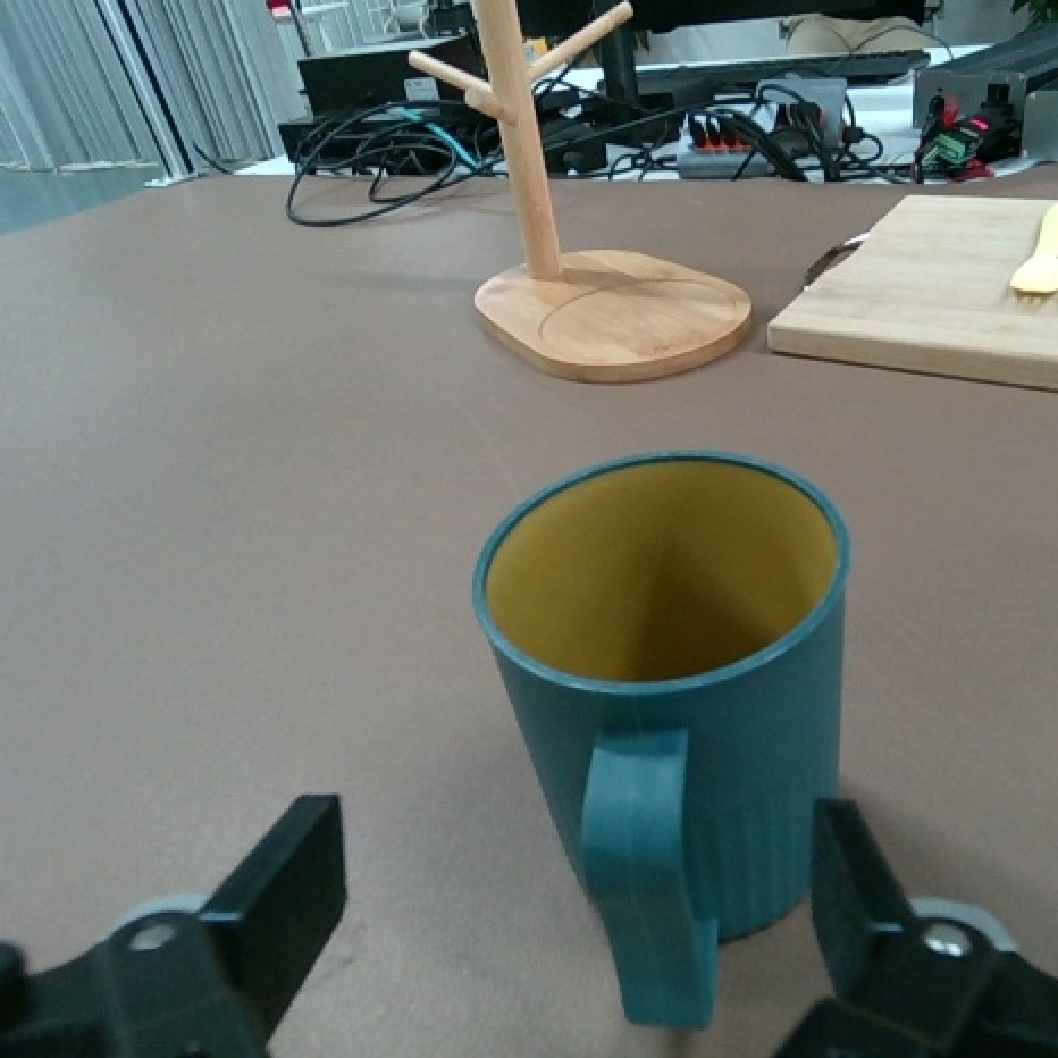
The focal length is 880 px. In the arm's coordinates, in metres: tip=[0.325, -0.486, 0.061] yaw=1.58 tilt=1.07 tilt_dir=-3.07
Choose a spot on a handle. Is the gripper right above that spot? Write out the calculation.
Handle: pixel (661, 945)
Going straight down, the gripper lands at: (576, 855)
Gap right in the picture ≈ 0.013 m
Gap up in the picture ≈ -0.007 m
Picture right, in the arm's axes = (cos(yaw), sin(yaw)) = (cos(1.58), sin(1.58)) = (-0.009, 1.000)
Picture up, in the arm's axes = (-sin(yaw), cos(yaw)) = (-1.000, -0.009)
Move = gap right × picture right + gap up × picture up = 0.013 × (-0.009, 1.000) + (-0.007) × (-1.000, -0.009) = (0.007, 0.013) m
New position = tip + move = (0.325, -0.486) + (0.007, 0.013) = (0.332, -0.473) m
Length of the move = √(0.007² + 0.013²) = 0.015 m
Lined up (within 0.02 m)? 0.015 < 0.02, so yes
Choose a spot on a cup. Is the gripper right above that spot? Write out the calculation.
Cup: pixel (661, 593)
Going straight down, the gripper lands at: (576, 855)
Gap right in the picture ≈ 0.018 m
Gap up in the picture ≈ 0.096 m
Picture right, in the arm's axes = (cos(yaw), sin(yaw)) = (cos(1.58), sin(1.58)) = (-0.009, 1.000)
Picture up, in the arm's axes = (-sin(yaw), cos(yaw)) = (-1.000, -0.009)
Move = gap right × picture right + gap up × picture up = 0.018 × (-0.009, 1.000) + 0.096 × (-1.000, -0.009) = (-0.096, 0.017) m
New position = tip + move = (0.325, -0.486) + (-0.096, 0.017) = (0.229, -0.469) m
Length of the move = √((-0.096)² + 0.017²) = 0.097 m
Lined up (within 0.02 m)? 0.097 ≥ 0.02, so no
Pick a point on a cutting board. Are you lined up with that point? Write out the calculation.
Cutting board: pixel (920, 303)
Going straight down, the gripper lands at: (576, 855)
Gap right in the picture ≈ 0.165 m
Gap up in the picture ≈ 0.358 m
Picture right, in the arm's axes = (cos(yaw), sin(yaw)) = (cos(1.58), sin(1.58)) = (-0.009, 1.000)
Picture up, in the arm's axes = (-sin(yaw), cos(yaw)) = (-1.000, -0.009)
Move = gap right × picture right + gap up × picture up = 0.165 × (-0.009, 1.000) + 0.358 × (-1.000, -0.009) = (-0.359, 0.162) m
New position = tip + move = (0.325, -0.486) + (-0.359, 0.162) = (-0.034, -0.324) m
Length of the move = √((-0.359)² + 0.162²) = 0.394 m
Lined up (within 0.02 m)? 0.394 ≥ 0.02, so no
